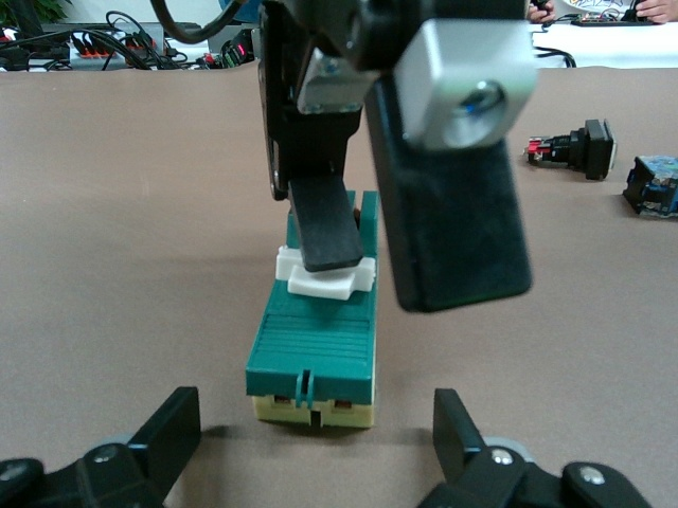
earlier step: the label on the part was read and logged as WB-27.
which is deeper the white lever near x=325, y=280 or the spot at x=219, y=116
the spot at x=219, y=116
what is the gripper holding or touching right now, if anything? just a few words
nothing, its jaws look empty
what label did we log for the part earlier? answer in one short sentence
the part's label was logged as WB-27.
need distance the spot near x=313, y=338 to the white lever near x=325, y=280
about 2.1 cm
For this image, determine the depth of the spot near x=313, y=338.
about 14.8 cm
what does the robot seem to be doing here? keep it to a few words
working the white lever on a green device
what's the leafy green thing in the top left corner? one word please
plant
